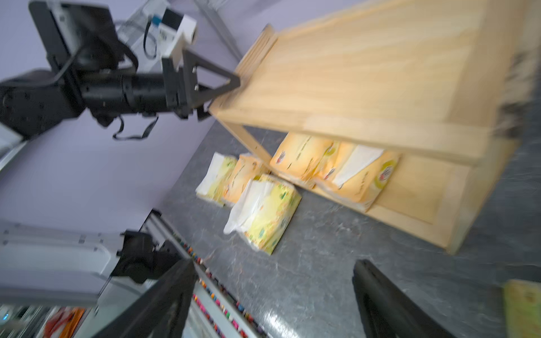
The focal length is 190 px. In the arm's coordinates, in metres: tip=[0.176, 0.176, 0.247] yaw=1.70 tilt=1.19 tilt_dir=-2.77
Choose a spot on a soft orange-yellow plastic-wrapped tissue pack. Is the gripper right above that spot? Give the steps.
Soft orange-yellow plastic-wrapped tissue pack: pixel (301, 150)
Spot straight below the gripper: (364, 304)
Error right in the image ≈ -0.040 m
Error up in the image ≈ 0.227 m
Image right, in the arm's axes = (cos(yaw), sin(yaw)) = (cos(1.70), sin(1.70)) = (-0.129, 0.992)
Image up, in the arm's axes = (-sin(yaw), cos(yaw)) = (-0.992, -0.129)
Move = error right × image right + error up × image up = -0.040 × (-0.129, 0.992) + 0.227 × (-0.992, -0.129) = (-0.220, -0.069) m
New position = tip + move = (0.176, 0.176) + (-0.220, -0.069) = (-0.044, 0.107) m
Distance to move = √((-0.220)² + (-0.069)²) = 0.231 m
Lined up (within 0.02 m)? 0.231 ≥ 0.02, so no
